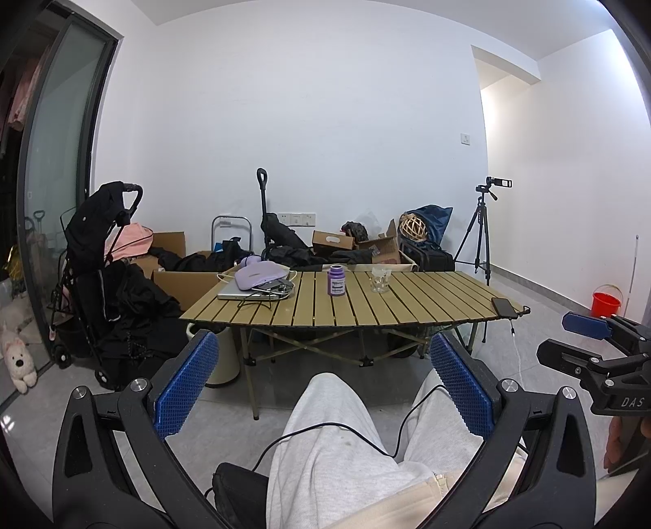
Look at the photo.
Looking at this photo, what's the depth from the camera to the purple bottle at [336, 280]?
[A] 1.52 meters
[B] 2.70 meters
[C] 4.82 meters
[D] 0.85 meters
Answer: D
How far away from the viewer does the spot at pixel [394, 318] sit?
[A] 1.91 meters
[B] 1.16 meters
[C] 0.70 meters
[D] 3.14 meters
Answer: C
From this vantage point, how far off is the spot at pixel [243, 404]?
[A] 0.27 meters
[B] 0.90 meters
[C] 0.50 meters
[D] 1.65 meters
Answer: B
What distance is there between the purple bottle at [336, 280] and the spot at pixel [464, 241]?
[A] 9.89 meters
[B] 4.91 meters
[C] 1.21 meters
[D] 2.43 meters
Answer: C
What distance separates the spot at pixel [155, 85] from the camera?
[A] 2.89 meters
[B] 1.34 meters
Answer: B
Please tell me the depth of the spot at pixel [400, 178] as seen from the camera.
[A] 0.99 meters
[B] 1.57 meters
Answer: B
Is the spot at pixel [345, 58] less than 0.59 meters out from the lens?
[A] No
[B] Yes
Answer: A
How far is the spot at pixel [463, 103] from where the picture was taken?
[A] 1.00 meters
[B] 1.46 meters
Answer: B
